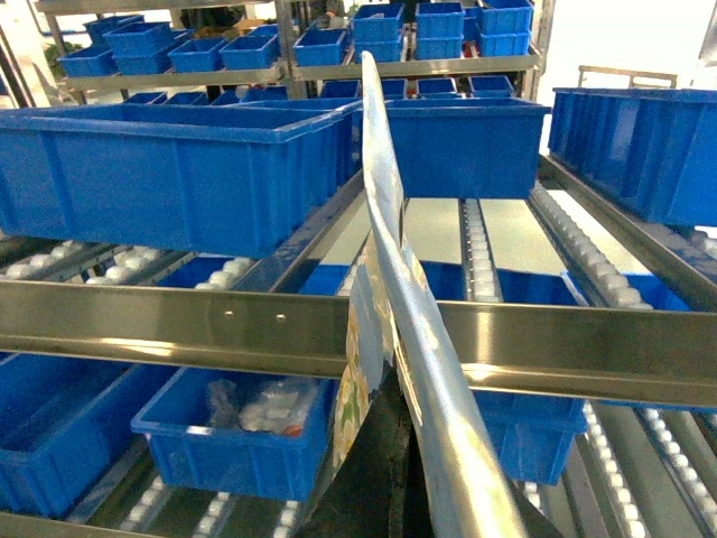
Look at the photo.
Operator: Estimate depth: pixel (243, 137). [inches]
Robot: It's about 20.8 inches away.
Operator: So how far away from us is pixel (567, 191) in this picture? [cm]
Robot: Depth: 91.3 centimeters.
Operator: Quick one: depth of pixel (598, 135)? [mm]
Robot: It's 814 millimeters away.
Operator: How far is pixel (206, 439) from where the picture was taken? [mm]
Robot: About 833 millimeters from the camera.
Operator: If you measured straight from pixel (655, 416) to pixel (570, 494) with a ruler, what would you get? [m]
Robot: About 0.300 meters apart.
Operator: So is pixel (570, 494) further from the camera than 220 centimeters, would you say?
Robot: No.
